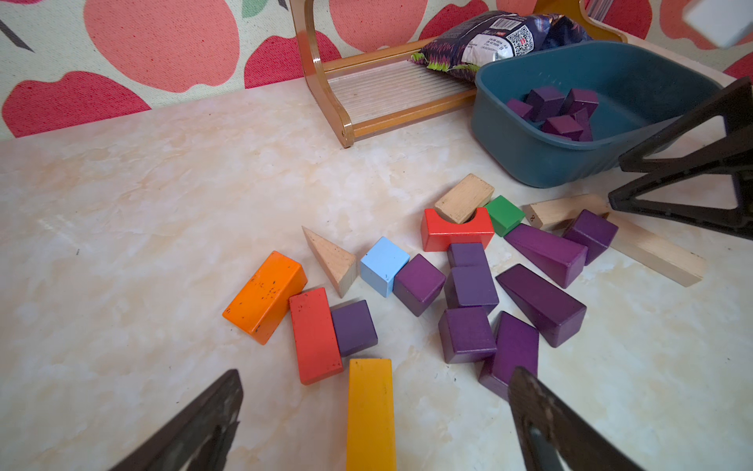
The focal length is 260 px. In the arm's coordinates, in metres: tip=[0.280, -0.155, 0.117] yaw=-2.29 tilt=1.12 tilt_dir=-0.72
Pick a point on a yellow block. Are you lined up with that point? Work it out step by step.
Yellow block: pixel (371, 408)
Spot straight below the gripper: (374, 408)
Gap right in the image ≈ -0.002 m
Gap up in the image ≈ -0.001 m
Image right, in the arm's axes = (cos(yaw), sin(yaw)) = (cos(-2.29), sin(-2.29)) = (-0.659, -0.752)
Image up, in the arm's axes = (-sin(yaw), cos(yaw)) = (0.752, -0.659)
Move = gap right · image right + gap up · image up = -0.002 · (-0.659, -0.752) + (-0.001) · (0.752, -0.659) = (0.001, 0.002) m
New position = tip + move = (0.280, -0.155) + (0.001, 0.002) = (0.281, -0.153) m
Distance to move = √(0.001² + 0.002²) = 0.002 m
Lined up (within 0.02 m)? 0.002 < 0.02, so yes
